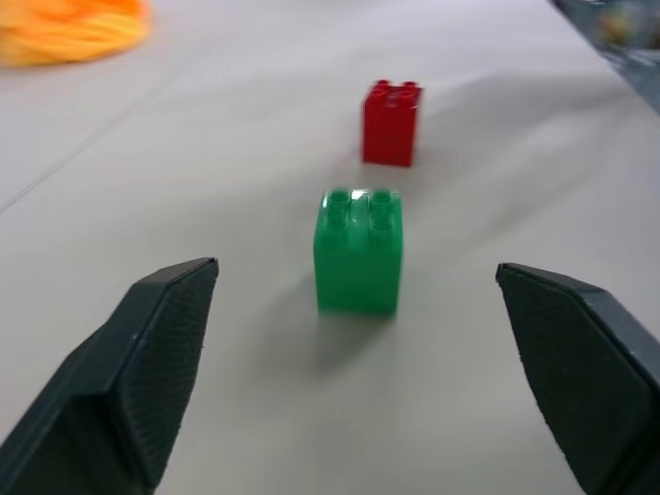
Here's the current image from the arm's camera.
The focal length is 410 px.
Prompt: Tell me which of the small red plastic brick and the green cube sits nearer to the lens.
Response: The green cube

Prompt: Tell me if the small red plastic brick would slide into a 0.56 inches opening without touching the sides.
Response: No

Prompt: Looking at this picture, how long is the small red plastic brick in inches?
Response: 2 inches

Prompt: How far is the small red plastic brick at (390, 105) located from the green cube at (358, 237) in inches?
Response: 5 inches

